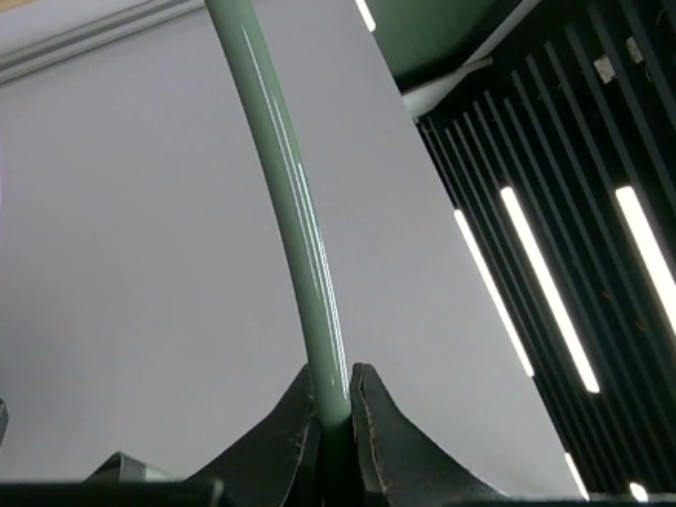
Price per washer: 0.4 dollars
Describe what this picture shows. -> Two dark gripper fingers grasp a slightly curved, glossy green rod in front of a plain grey surface, with a dark slatted ceiling and bright strip lights on the right.
The spot at pixel (x=595, y=467) farther than the spot at pixel (x=153, y=332) by? Say it as you would aloud. -> Eight feet
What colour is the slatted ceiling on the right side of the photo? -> The slatted ceiling is black.
Need depth of the spot at pixel (x=619, y=386) from the camera. Say it as you would aloud. -> Nine feet
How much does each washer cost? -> 0.4 dollars
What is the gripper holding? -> The gripper is holding a smooth, shiny green rod between its two fingers.
